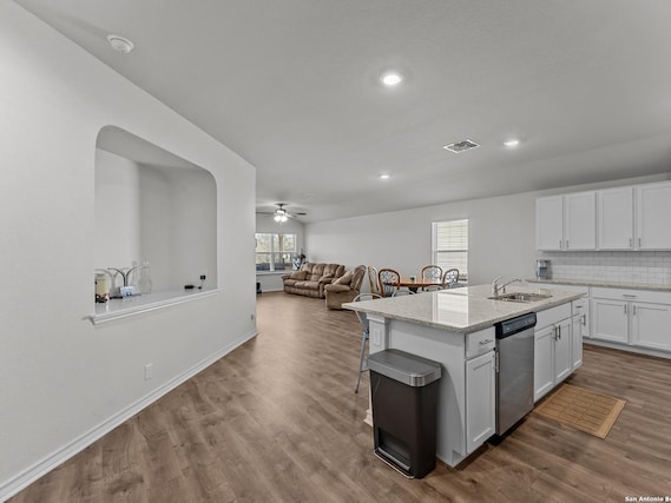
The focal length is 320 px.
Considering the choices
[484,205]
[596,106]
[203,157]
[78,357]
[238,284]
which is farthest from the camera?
[484,205]

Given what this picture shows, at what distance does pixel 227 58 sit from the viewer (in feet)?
7.72

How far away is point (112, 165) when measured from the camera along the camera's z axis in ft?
11.2

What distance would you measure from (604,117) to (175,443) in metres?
4.75

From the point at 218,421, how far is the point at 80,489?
2.90 ft

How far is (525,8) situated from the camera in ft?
5.93

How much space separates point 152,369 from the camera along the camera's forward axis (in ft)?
9.86

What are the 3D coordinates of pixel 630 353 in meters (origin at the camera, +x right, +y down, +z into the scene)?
(3.87, 1.34, 4.09)

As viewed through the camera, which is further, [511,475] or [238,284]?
[238,284]

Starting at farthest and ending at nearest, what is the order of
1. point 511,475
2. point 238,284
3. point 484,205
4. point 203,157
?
1. point 484,205
2. point 238,284
3. point 203,157
4. point 511,475

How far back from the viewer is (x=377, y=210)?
8.60 meters

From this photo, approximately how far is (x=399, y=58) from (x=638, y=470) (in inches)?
123

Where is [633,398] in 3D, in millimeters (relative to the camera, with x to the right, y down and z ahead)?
(2734, 1348, 2857)

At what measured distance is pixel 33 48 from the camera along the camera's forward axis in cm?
205

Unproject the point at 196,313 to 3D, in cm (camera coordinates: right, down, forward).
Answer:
(-152, 68, 364)

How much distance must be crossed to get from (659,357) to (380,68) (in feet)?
15.9

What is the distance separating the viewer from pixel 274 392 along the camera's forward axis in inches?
123

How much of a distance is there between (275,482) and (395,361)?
1.02m

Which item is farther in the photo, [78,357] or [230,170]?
[230,170]

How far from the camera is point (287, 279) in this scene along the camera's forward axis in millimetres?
10554

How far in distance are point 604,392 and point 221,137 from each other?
4.81 m

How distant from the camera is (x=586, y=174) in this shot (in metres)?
4.70

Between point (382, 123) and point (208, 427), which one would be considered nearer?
point (208, 427)
